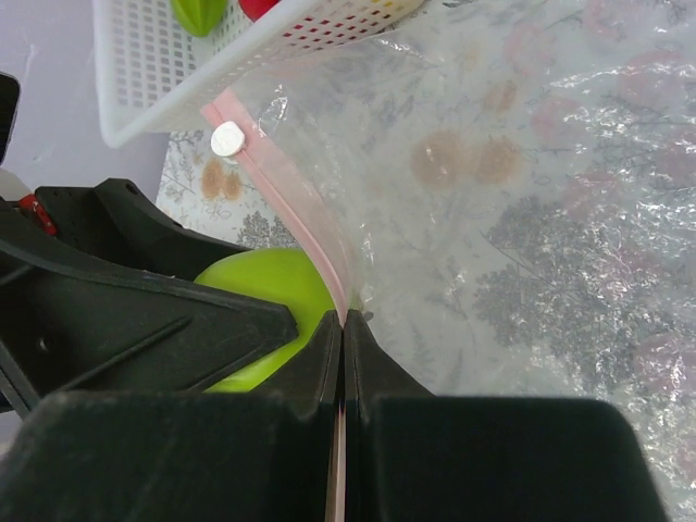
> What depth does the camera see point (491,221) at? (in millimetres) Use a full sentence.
Point (491,221) is at a depth of 263 mm.
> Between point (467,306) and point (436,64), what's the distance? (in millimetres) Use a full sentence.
As the crow flies, point (467,306) to point (436,64) is 163 mm.
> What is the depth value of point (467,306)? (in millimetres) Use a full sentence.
Seen from the camera, point (467,306) lies at a depth of 274 mm.
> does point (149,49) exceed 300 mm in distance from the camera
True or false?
True.
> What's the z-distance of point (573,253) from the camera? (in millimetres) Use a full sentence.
From where the picture was taken, point (573,253) is about 232 mm away.
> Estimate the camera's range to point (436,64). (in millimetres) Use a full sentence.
The distance between the lens and point (436,64) is 286 mm.
